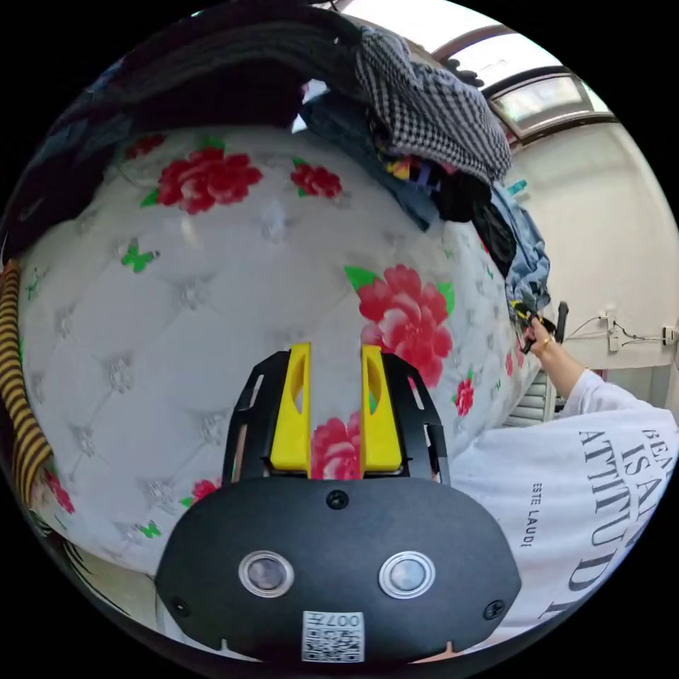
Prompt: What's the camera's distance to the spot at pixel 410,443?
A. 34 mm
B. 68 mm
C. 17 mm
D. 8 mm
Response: B

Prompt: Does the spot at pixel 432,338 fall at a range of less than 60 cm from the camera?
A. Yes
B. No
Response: A

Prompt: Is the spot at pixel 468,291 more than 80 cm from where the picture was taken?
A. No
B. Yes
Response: A

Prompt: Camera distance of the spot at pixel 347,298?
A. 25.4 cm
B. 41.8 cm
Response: A

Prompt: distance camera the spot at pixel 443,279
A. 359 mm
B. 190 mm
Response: A

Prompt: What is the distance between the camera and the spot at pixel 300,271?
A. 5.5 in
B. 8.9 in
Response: B

